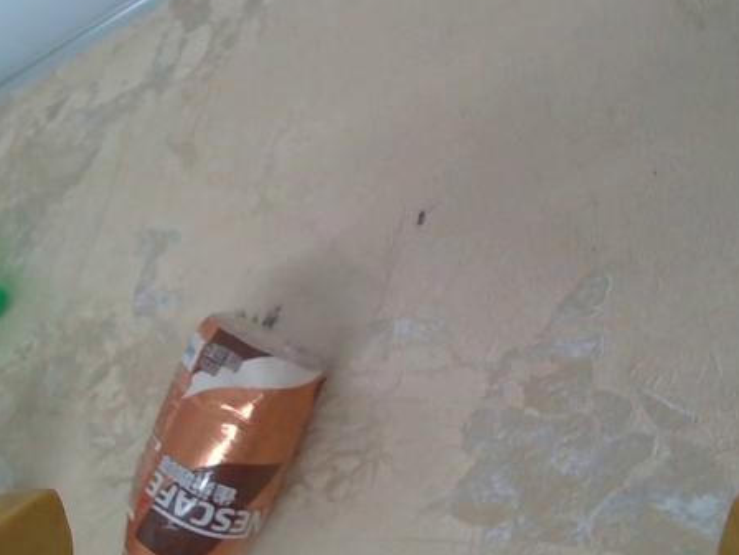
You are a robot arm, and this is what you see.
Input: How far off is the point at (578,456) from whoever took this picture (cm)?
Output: Depth: 24.5 centimetres.
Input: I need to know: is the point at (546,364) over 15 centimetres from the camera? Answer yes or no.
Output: Yes
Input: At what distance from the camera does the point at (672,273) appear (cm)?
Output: 25.5 centimetres, roughly.
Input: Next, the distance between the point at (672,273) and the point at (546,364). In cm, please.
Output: It's about 6.1 centimetres.
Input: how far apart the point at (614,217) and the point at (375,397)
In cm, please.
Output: My estimate is 12.9 centimetres.
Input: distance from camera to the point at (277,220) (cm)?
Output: Maybe 34.9 centimetres.
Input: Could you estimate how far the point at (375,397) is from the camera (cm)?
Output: About 28.9 centimetres.
